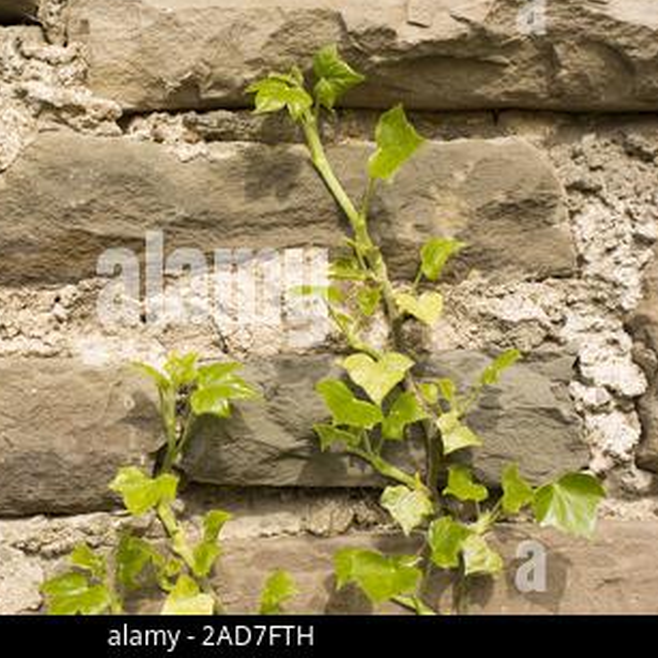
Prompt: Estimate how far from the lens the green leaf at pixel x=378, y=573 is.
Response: 36.4 inches

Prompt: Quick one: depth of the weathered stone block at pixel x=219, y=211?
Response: 37.9 inches

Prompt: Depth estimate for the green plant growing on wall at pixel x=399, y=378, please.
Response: 36.9 inches

